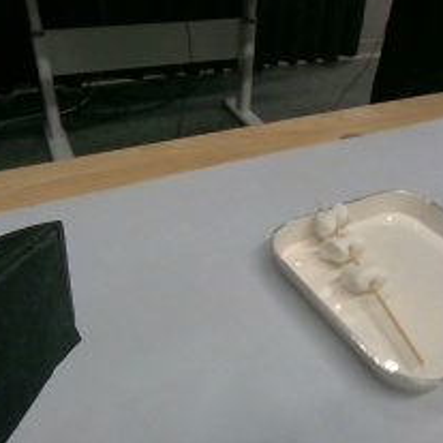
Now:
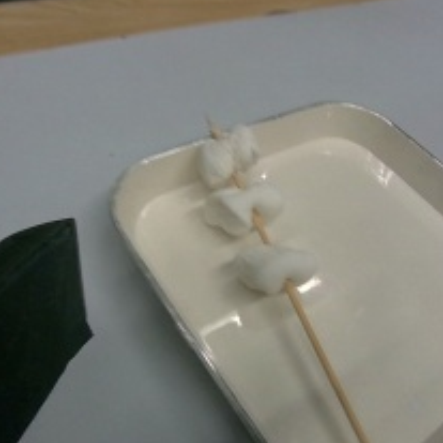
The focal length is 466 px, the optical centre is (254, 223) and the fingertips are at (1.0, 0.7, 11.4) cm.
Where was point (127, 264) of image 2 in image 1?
[279, 278]
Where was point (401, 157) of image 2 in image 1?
[437, 221]
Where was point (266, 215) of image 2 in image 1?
[357, 250]
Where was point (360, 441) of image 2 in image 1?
[419, 362]
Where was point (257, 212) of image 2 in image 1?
[352, 249]
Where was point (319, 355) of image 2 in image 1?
[394, 321]
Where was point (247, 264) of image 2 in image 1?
[348, 274]
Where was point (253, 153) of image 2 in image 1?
[347, 218]
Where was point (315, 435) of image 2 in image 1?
[394, 360]
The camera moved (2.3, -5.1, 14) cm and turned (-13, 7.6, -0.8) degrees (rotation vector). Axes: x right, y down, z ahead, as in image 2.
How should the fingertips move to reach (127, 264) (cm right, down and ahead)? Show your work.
Match in image 1: (279, 278)
Lens distortion: small
With the camera's turn undone = (279, 278) rotated by (13, -7.6, 0.8) degrees = (217, 172)
Disparity in y = 172 - 264 = -92 px
Pixels from centre = 172 - 223 = -51 px
Depth = (focal length × move down - pixels from centre × move ahead) / disparity = (466 × (-5.1) - (-51) × 14) / (-92) = (-2376.6 - (-714)) / (-92) = -1662.6 / (-92) = 18.1 cm
Right of the camera = (x - centre x) × depth / focal length = (127 - 254) × 18.1 / 466 = -4.9 cm
Down from the camera = (y - centre y) × depth / focal length = (264 - 223) × 18.1 / 466 = 1.6 cm
From the fingertips = (right, down, depth) - fingertips = (-4.9, 1.6, 18.1) - (1.0, 0.7, 11.4) = (-5.9, 0.9, 6.7) cm
If I closed now, would that point be between the fingertips? no
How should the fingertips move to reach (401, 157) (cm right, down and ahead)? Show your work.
Match in image 1: (437, 221)
Lens distortion: small
With the camera's turn undone = (437, 221) rotated by (13, -7.6, 0.8) degrees = (373, 118)
Disparity in y = 118 - 157 = -39 px
Pixels from centre = 118 - 223 = -105 px
Depth = (focal length × move down - pixels from centre × move ahead) / disparity = (466 × (-5.1) - (-105) × 14) / (-39) = (-2376.6 - (-1470)) / (-39) = -906.6 / (-39) = 23.2 cm
Right of the camera = (x - centre x) × depth / focal length = (401 - 254) × 23.2 / 466 = 7.3 cm
Down from the camera = (y - centre y) × depth / focal length = (157 - 223) × 23.2 / 466 = -3.3 cm
From the fingertips = (right, down, depth) - fingertips = (7.3, -3.3, 23.2) - (1.0, 0.7, 11.4) = (6.3, -4.0, 11.8) cm
If I closed now, would that point be between the fingertips? no
